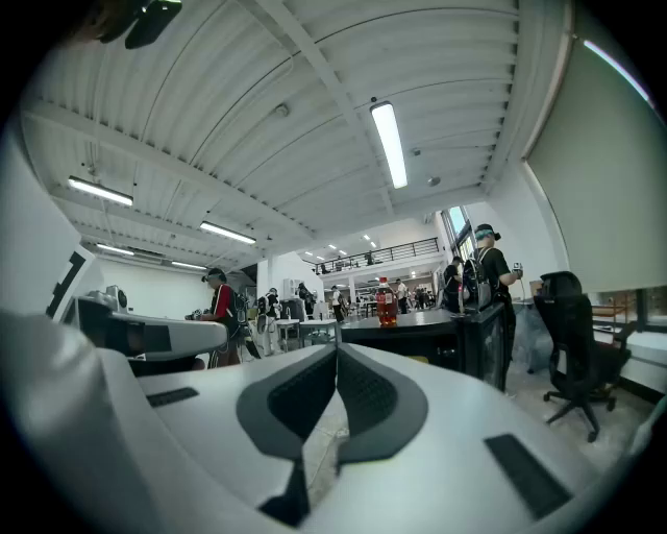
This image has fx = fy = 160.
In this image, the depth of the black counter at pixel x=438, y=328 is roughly 0.37 m.
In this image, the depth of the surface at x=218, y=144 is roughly 1.24 m.
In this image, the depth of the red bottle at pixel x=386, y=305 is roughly 0.51 m.
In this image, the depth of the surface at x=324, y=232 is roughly 3.59 m.
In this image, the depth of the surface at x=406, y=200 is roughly 2.74 m.
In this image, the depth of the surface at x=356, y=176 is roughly 2.11 m.
